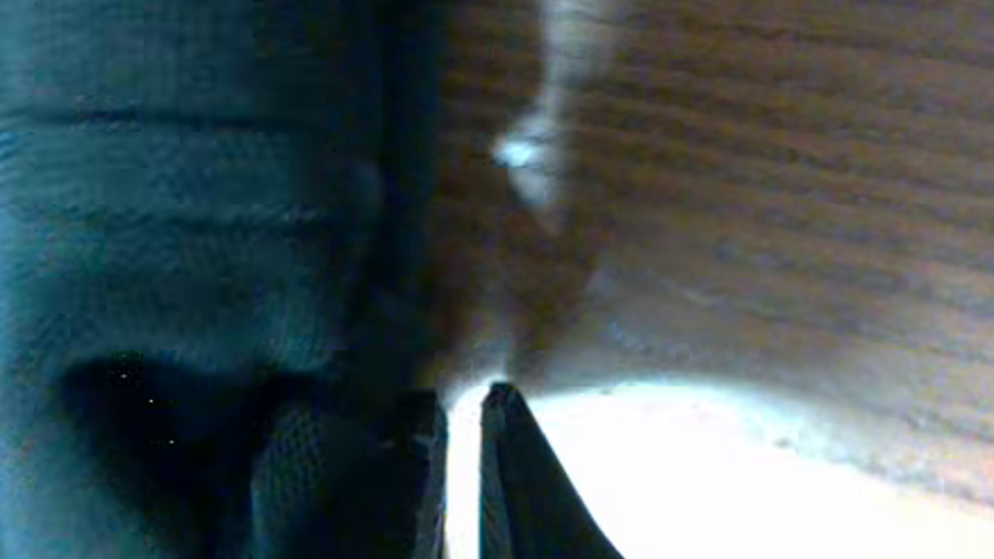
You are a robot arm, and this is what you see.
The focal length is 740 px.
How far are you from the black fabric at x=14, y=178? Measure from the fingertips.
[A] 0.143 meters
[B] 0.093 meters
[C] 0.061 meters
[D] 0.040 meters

C

